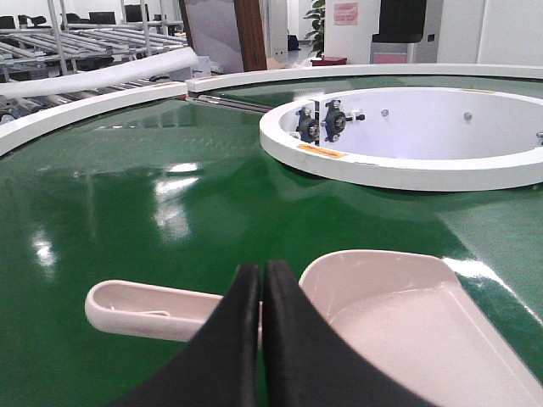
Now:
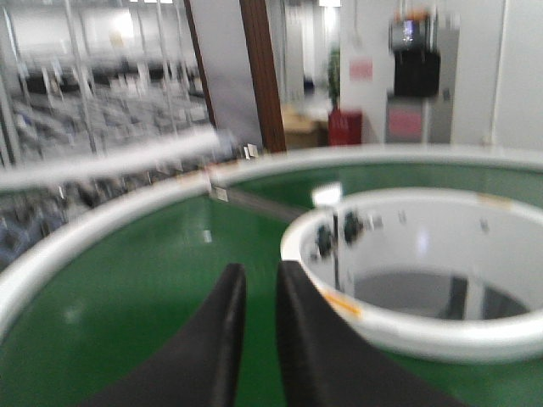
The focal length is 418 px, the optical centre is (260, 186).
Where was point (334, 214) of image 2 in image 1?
[316, 100]
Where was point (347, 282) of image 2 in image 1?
hidden
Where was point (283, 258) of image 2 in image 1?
[262, 128]
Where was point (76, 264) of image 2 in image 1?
[42, 143]
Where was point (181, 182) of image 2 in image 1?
[157, 86]
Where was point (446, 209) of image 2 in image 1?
[430, 100]
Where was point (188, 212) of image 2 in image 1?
[164, 110]
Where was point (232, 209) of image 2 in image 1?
[209, 107]
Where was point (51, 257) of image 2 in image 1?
[14, 133]
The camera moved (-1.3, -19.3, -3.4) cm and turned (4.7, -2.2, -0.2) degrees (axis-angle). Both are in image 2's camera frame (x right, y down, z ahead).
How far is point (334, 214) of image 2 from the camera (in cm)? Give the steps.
Match in image 1: (316, 100)
Lens distortion: small
Corrected for the turn = (316, 100) rotated by (-4.7, 2.2, 0.2) degrees = (332, 135)
Parallax in y = 135 - 214 = -79 px
Pixels from centre = 135 - 186 = -51 px
Depth = (focal length * move down - pixels from centre * move ahead) / parallax = (418 * (-19.3) - (-51) * (-3.4)) / (-79) = (-8067.4 - 173.4) / (-79) = -8240.8 / (-79) = 104.3 cm
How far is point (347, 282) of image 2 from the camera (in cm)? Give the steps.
Match in image 1: hidden, so can't triangulate
Depth by eye ≈ 115.4 cm
